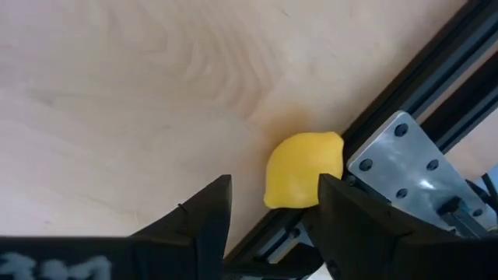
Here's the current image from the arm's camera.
lateral offset of the yellow produce located at [303, 171] from the gripper fingers in millimeters? Count right as positive. Answer: 20
